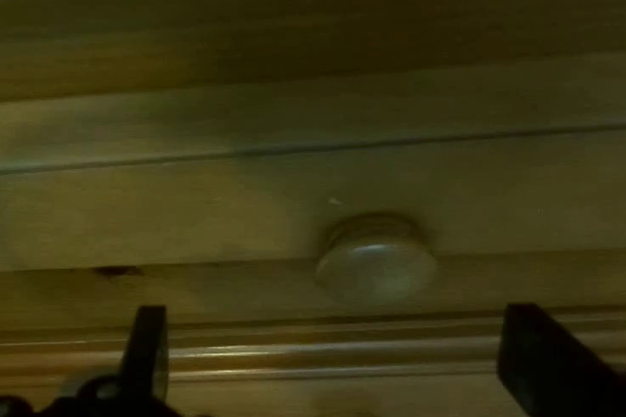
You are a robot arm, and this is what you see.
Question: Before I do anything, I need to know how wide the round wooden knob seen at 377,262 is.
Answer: 40 millimetres

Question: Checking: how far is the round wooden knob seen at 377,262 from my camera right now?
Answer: 219 millimetres

